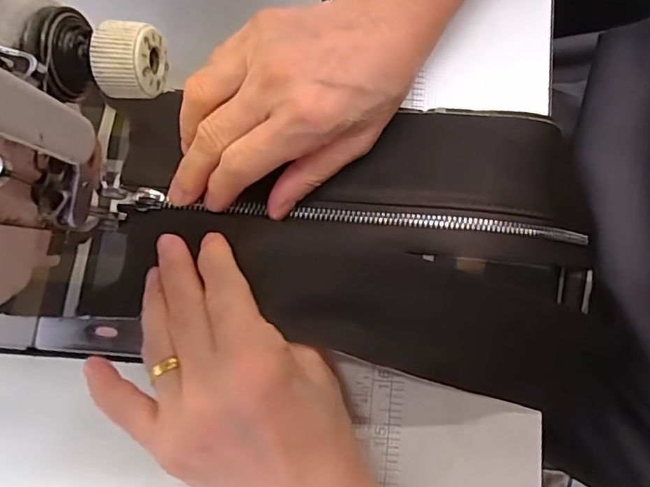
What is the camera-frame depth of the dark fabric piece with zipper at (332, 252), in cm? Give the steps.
Edge pixels: (121, 230), (590, 259)
True size parallel to the image plane: about 22.5 cm
Apparent size = sqrt((590 - 121)^2 + (259 - 230)^2) = 470 px
Focal length: about 500 px
Depth = focal length * true size / apparent size = 500 * 22.5 / 470 = 23.9 cm
